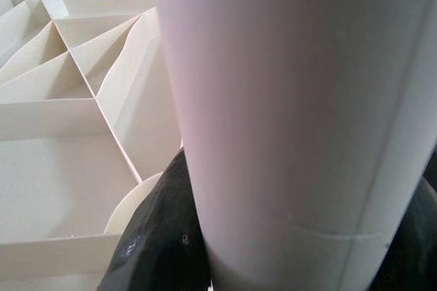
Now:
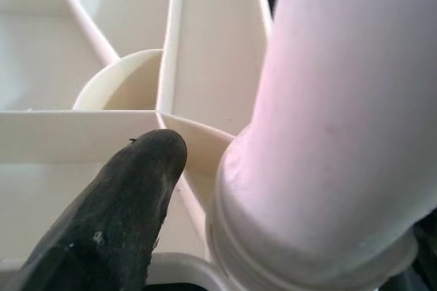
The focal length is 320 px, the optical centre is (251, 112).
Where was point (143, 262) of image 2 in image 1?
on the gripper
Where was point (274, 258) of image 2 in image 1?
out of view
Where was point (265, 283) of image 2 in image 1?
out of view
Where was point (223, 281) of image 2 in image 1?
out of view
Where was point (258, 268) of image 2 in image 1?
out of view
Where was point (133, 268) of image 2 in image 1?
on the gripper
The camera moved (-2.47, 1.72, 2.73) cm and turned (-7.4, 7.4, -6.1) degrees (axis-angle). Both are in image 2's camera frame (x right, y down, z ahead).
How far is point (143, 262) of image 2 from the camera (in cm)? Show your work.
Match in image 1: it moves with the camera, so can't triangulate
Depth by eye ≈ 6.3 cm
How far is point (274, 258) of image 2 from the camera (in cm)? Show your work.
Match in image 1: out of view, so can't triangulate
Depth by eye ≈ 7.0 cm
